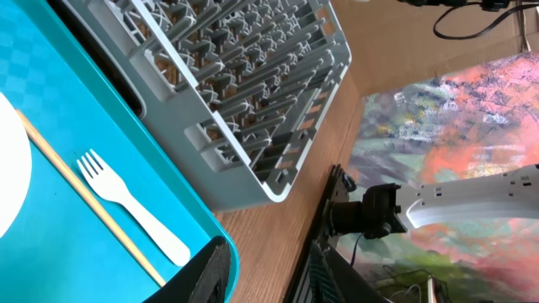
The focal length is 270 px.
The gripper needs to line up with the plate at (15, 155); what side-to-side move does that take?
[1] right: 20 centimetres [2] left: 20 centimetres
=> [2] left: 20 centimetres
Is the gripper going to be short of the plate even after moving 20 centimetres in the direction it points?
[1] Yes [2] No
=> [2] No
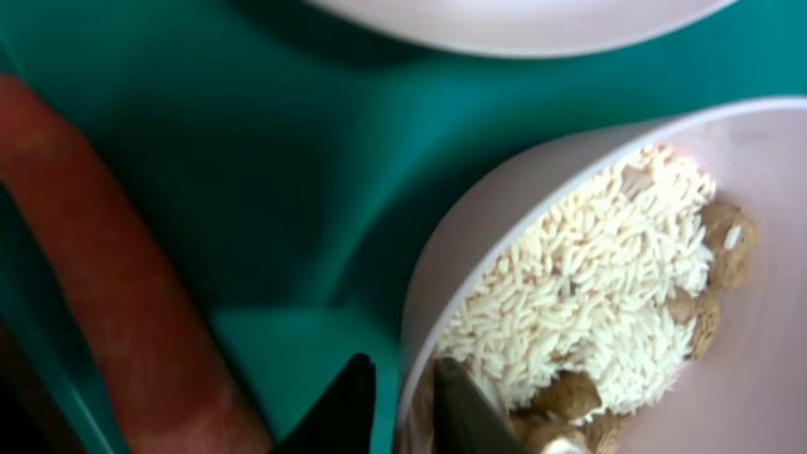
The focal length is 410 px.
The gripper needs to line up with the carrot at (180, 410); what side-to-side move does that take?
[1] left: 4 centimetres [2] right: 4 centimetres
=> [1] left: 4 centimetres
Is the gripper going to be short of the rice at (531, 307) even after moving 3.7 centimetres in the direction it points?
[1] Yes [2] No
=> [2] No
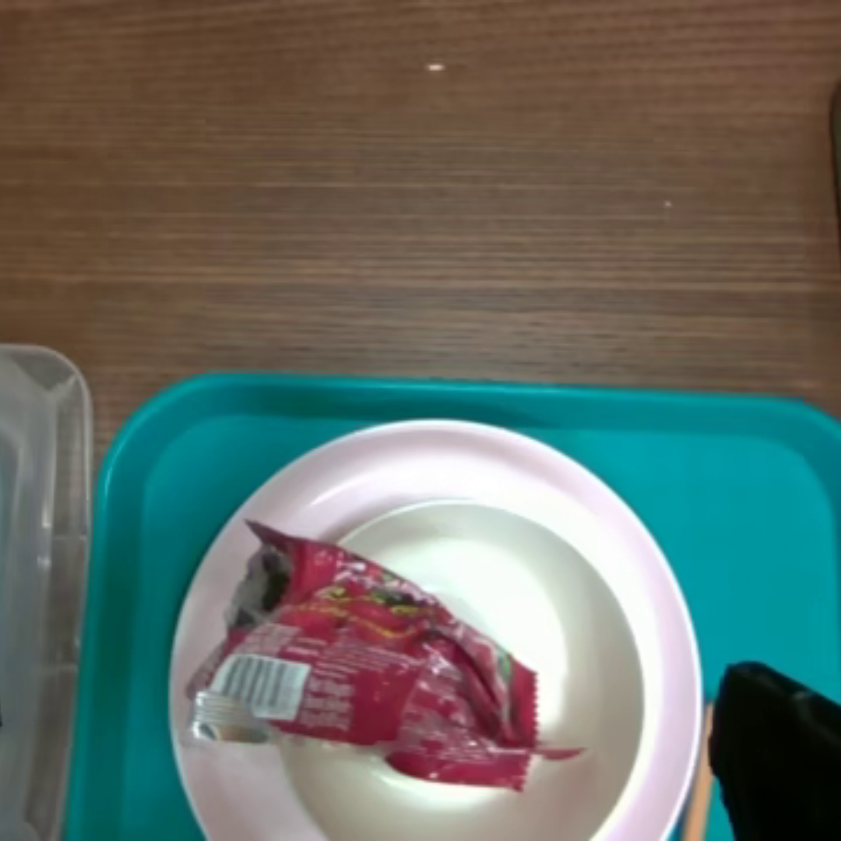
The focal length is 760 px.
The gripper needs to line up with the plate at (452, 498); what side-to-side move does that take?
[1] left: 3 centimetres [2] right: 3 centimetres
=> [2] right: 3 centimetres
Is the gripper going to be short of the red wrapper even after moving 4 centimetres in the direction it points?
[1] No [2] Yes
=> [2] Yes
